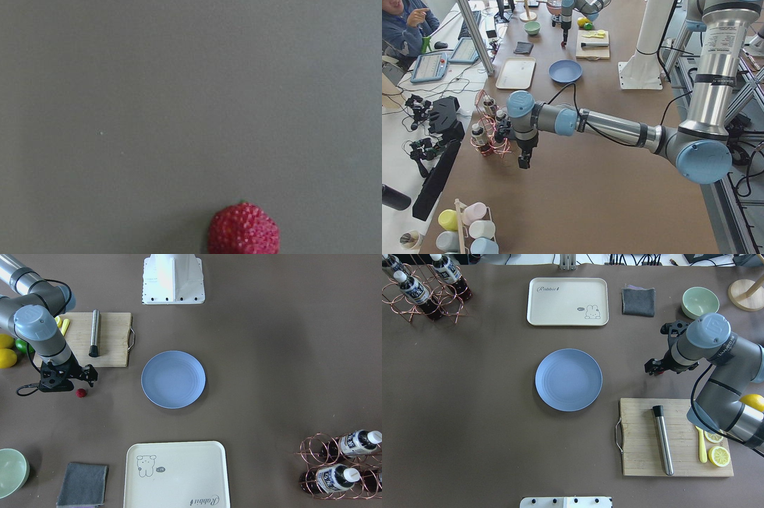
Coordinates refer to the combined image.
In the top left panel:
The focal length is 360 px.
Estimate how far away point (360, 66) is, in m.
0.183
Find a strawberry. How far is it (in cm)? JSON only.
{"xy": [243, 240], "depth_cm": 15.5}
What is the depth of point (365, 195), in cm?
17.7
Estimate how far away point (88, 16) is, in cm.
18.2
